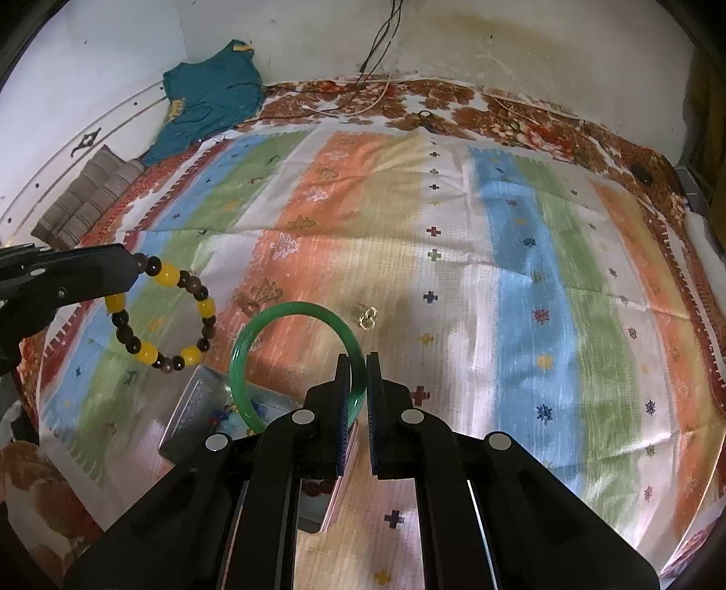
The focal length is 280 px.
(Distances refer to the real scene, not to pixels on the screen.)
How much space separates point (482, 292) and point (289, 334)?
0.728 feet

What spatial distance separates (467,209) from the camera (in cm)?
39.5

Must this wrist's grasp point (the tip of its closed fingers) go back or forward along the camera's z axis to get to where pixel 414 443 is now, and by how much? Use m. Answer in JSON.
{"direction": "back", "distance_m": 0.057}

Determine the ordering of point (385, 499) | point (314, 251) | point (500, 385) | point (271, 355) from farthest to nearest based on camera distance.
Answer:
1. point (314, 251)
2. point (271, 355)
3. point (500, 385)
4. point (385, 499)

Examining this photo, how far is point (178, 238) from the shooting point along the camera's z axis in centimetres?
38.0

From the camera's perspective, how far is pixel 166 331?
284 mm

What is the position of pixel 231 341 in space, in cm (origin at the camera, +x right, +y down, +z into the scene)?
(-14.4, 4.8, 28.1)

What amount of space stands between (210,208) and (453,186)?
429mm

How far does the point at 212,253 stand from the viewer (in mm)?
355

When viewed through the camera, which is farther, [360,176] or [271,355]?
[360,176]

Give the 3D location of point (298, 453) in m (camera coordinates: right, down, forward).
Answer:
(-0.018, 0.044, 0.068)

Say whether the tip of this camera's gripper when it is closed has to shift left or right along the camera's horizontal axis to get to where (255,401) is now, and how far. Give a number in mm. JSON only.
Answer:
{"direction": "left", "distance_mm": 100}

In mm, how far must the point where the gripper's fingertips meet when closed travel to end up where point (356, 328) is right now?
164

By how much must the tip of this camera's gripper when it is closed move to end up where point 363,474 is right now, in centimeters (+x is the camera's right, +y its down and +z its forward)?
(0.0, 11.2, 7.2)

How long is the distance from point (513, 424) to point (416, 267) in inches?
8.16

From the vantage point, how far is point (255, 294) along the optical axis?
12.62 inches

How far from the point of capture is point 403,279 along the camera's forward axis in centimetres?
32.4

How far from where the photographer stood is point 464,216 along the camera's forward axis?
1.262ft

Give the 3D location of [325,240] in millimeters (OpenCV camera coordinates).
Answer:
(-47, -72, 347)

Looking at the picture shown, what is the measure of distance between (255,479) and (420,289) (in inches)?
11.12

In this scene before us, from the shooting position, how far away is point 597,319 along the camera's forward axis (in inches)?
10.84

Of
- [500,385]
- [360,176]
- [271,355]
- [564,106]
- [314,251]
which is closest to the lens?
[500,385]

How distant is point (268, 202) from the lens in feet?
1.401

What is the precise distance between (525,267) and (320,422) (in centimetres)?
34.0

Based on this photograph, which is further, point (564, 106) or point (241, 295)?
point (564, 106)

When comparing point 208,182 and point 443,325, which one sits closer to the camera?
point 443,325

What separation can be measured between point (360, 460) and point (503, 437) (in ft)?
0.594
